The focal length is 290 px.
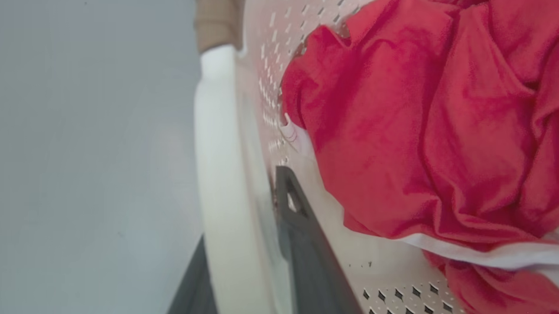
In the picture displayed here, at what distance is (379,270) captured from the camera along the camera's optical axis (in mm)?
191

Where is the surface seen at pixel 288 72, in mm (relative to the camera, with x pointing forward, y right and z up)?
(167, 5, 50)

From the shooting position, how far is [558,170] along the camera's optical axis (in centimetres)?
15.0

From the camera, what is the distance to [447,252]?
6.71 inches

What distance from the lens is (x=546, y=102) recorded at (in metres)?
0.15

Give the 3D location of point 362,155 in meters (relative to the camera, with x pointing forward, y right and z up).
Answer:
(0.171, 0.048, 0.001)

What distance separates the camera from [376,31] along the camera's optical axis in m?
0.17

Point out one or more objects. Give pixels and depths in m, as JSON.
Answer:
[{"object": "red-and-white garment", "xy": [422, 105], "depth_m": 0.170}]

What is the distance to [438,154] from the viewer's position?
164 millimetres

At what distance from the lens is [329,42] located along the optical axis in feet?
0.54

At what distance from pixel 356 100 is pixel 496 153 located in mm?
79

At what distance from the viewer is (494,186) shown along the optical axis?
0.16m

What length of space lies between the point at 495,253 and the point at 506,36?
0.12 m

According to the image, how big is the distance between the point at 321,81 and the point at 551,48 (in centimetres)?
12.3
